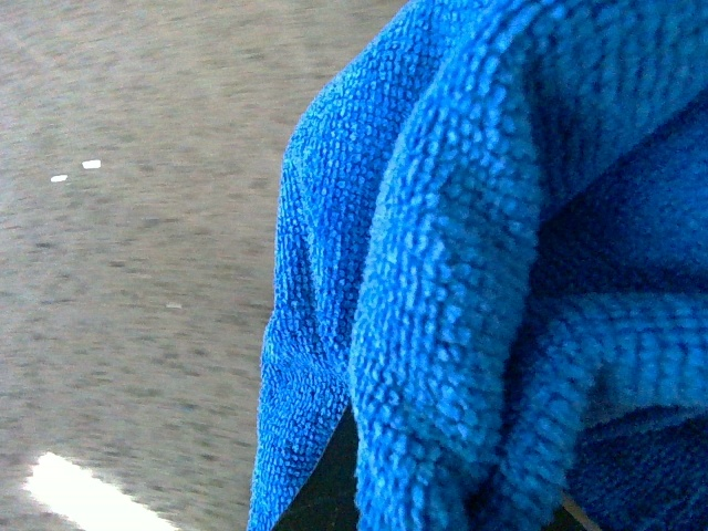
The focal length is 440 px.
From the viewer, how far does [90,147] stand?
18.5cm

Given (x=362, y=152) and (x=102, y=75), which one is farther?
(x=102, y=75)

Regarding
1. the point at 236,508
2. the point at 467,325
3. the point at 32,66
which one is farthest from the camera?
the point at 32,66

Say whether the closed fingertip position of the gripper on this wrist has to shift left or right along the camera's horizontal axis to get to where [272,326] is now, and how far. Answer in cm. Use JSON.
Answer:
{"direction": "left", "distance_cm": 2.7}

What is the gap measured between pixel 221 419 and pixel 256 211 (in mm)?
70

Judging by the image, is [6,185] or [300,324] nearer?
[300,324]

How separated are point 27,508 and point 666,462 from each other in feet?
0.64

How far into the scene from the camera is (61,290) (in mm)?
171

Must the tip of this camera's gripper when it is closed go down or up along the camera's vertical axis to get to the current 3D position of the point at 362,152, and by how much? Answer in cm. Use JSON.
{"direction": "up", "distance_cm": 4.4}

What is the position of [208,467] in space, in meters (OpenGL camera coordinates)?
(-0.046, -0.061, -0.137)

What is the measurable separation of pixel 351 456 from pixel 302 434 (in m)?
0.04

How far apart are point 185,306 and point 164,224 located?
1.35 inches

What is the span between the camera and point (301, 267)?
95mm

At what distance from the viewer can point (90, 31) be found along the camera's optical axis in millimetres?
203

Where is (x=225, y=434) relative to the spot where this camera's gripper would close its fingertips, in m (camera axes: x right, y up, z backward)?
(-0.048, -0.029, -0.037)

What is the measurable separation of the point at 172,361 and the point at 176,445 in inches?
1.08

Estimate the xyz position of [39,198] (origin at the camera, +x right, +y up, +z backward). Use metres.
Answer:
(-0.135, 0.031, -0.186)

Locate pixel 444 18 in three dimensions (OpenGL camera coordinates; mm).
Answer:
(15, 41, -71)

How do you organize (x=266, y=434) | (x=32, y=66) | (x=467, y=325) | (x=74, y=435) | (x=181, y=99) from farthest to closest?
1. (x=32, y=66)
2. (x=181, y=99)
3. (x=74, y=435)
4. (x=266, y=434)
5. (x=467, y=325)

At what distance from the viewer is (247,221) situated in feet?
0.51

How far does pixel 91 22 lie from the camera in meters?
0.20

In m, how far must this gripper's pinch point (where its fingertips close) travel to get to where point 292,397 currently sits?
0.02

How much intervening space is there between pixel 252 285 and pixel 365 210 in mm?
78

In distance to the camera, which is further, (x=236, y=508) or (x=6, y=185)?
(x=6, y=185)

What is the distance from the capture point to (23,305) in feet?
0.58

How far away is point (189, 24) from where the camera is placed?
18.5 centimetres

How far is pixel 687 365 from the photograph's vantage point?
0.169 feet
